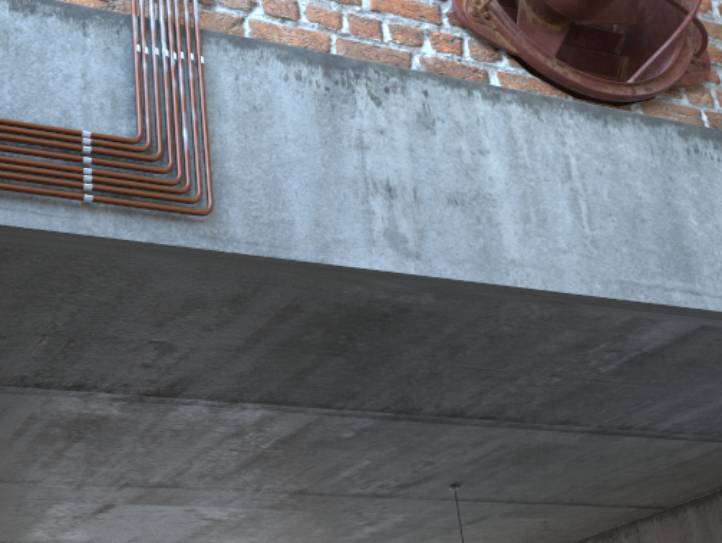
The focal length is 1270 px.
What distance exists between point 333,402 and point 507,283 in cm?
103

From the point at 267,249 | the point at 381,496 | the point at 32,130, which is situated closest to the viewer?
the point at 32,130

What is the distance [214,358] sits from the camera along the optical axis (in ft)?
12.6

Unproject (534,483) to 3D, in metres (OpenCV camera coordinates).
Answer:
(1.02, 1.26, 7.81)

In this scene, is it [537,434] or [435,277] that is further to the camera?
[537,434]

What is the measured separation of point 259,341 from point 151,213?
2.56ft

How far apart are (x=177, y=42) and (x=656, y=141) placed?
165 centimetres

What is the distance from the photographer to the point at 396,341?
3.88 meters

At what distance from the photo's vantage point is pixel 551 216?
377cm

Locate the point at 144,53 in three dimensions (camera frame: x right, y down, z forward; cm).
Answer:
(-56, -56, 323)

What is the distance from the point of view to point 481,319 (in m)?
3.79

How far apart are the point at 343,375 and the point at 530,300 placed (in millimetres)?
729

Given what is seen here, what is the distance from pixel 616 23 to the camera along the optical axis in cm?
466

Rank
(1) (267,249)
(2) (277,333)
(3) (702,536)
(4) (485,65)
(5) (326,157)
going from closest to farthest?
(1) (267,249) < (5) (326,157) < (2) (277,333) < (4) (485,65) < (3) (702,536)

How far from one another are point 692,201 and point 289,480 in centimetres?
366

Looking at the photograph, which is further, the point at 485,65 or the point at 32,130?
the point at 485,65

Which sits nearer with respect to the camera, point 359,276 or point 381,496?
point 359,276

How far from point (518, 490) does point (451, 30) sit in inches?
176

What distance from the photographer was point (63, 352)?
12.0 feet

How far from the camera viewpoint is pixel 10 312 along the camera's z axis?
335 centimetres

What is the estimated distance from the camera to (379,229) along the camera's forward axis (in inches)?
135

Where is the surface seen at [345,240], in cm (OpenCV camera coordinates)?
(-4, -8, 335)

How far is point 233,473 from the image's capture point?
272 inches
